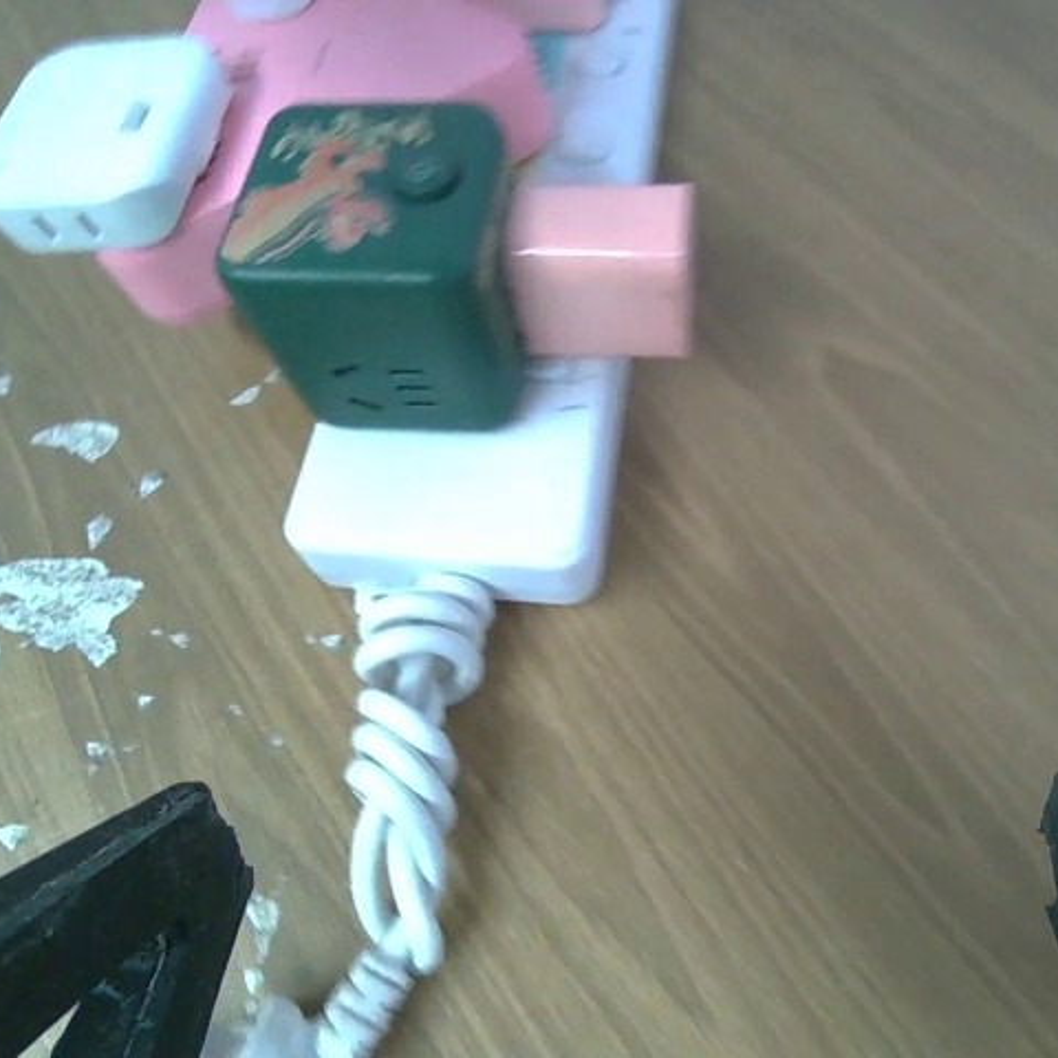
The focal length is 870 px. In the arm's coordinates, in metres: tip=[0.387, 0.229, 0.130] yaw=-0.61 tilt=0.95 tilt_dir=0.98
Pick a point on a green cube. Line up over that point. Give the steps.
Green cube: at (366, 230)
Going straight down, the gripper lands at: (654, 913)
Gap right in the image ≈ -0.057 m
Gap up in the image ≈ 0.124 m
Image right, in the arm's axes = (cos(yaw), sin(yaw)) = (cos(-0.61), sin(-0.61)) = (0.820, -0.573)
Image up, in the arm's axes = (-sin(yaw), cos(yaw)) = (0.573, 0.820)
Move = gap right × image right + gap up × image up = -0.057 × (0.820, -0.573) + 0.124 × (0.573, 0.820) = (0.024, 0.134) m
Goal = tip + move = (0.387, 0.229) + (0.024, 0.134) = (0.411, 0.363) m
Distance to move = √(0.024² + 0.134²) = 0.136 m
Lined up to begin with (within 0.02 m)? 0.136 ≥ 0.02, so no
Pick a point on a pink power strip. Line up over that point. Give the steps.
Pink power strip: at (349, 49)
Going straight down, the gripper lands at: (654, 913)
Gap right in the image ≈ -0.086 m
Gap up in the image ≈ 0.230 m
Image right, in the arm's axes = (cos(yaw), sin(yaw)) = (cos(-0.61), sin(-0.61)) = (0.820, -0.573)
Image up, in the arm's axes = (-sin(yaw), cos(yaw)) = (0.573, 0.820)
Move = gap right × image right + gap up × image up = -0.086 × (0.820, -0.573) + 0.230 × (0.573, 0.820) = (0.061, 0.238) m
Goal = tip + move = (0.387, 0.229) + (0.061, 0.238) = (0.448, 0.467) m
Distance to move = √(0.061² + 0.238²) = 0.246 m
Lined up to begin with (within 0.02 m)? 0.246 ≥ 0.02, so no
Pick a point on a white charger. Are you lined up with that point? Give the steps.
White charger: at (98, 148)
Going straight down, the gripper lands at: (654, 913)
Gap right in the image ≈ -0.139 m
Gap up in the image ≈ 0.173 m
Image right, in the arm's axes = (cos(yaw), sin(yaw)) = (cos(-0.61), sin(-0.61)) = (0.820, -0.573)
Image up, in the arm's axes = (-sin(yaw), cos(yaw)) = (0.573, 0.820)
Move = gap right × image right + gap up × image up = -0.139 × (0.820, -0.573) + 0.173 × (0.573, 0.820) = (-0.015, 0.222) m
Goal = tip + move = (0.387, 0.229) + (-0.015, 0.222) = (0.372, 0.451) m
Distance to move = √((-0.015)² + 0.222²) = 0.223 m
Lined up (within 0.02 m)? 0.223 ≥ 0.02, so no
